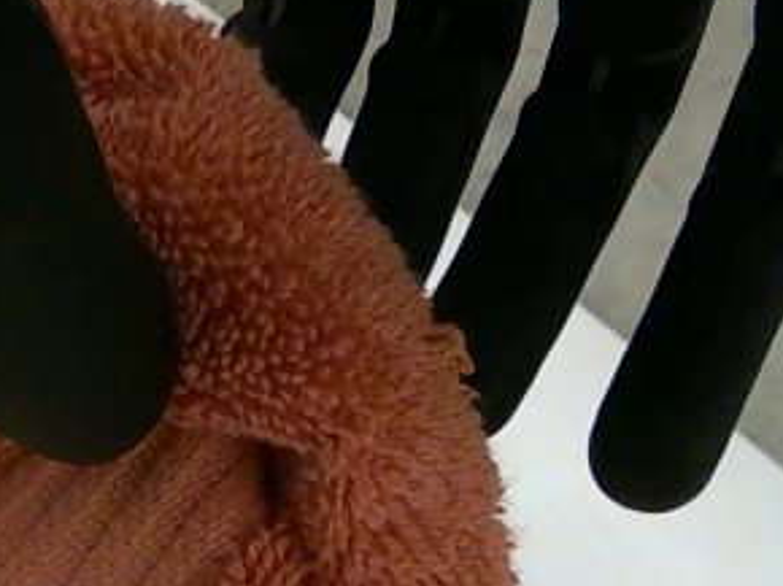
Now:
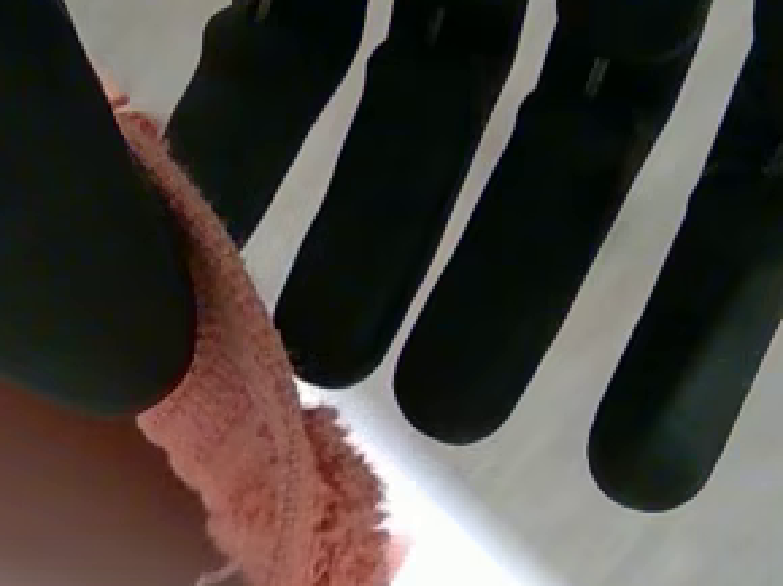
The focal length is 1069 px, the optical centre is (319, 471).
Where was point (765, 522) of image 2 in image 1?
out of view
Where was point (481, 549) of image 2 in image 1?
out of view
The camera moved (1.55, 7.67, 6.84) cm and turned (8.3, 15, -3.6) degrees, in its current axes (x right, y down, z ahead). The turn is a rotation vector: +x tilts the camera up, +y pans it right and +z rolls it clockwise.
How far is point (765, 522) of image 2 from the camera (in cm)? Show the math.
Same point in image 1: out of view, so can't triangulate
Depth: about 55.5 cm
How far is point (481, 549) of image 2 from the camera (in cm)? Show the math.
Same point in image 1: out of view, so can't triangulate
Depth: about 58.6 cm
